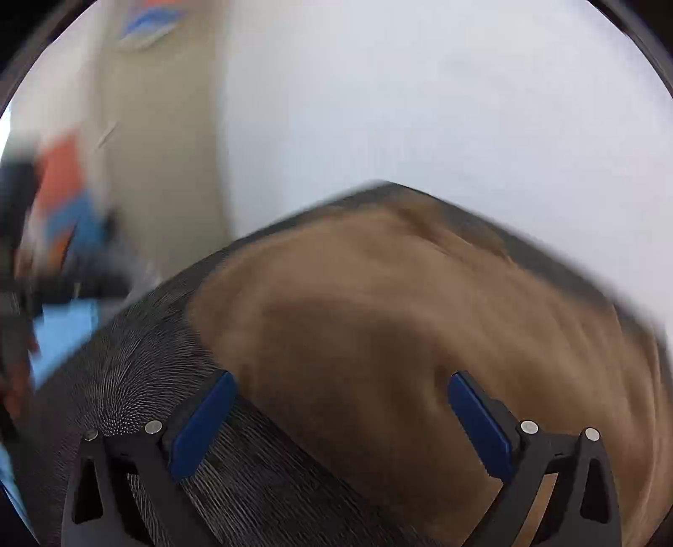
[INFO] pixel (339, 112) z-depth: 0.538 m
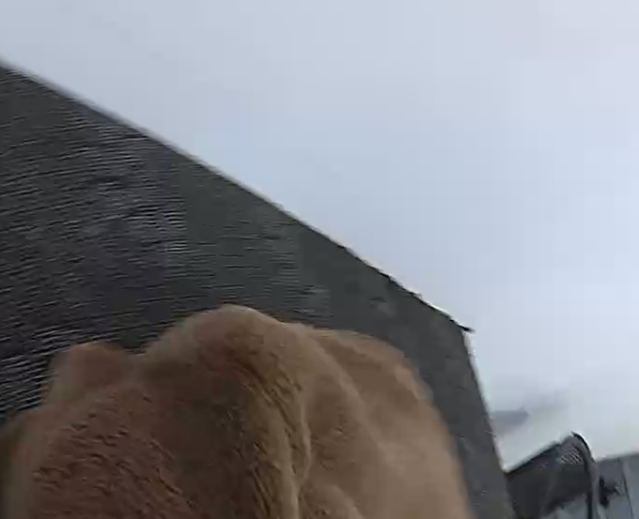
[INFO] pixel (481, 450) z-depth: 0.623 m
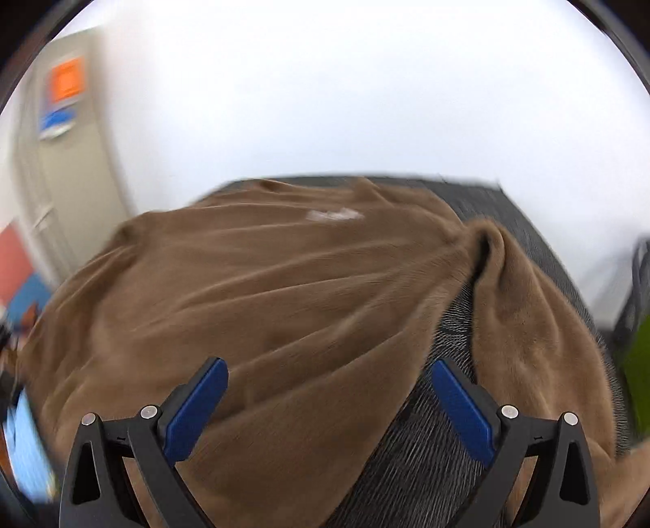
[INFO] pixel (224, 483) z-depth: 0.088 m
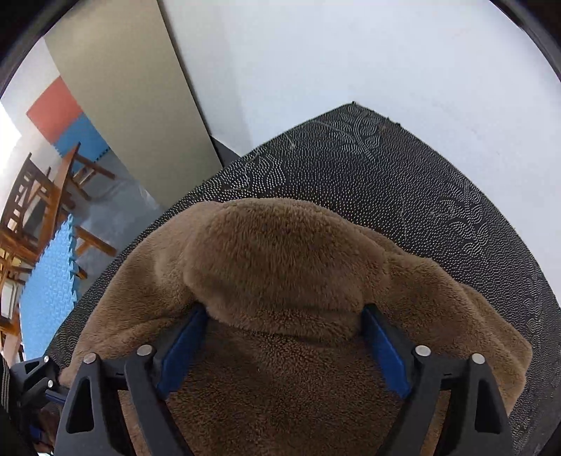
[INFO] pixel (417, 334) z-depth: 0.099 m
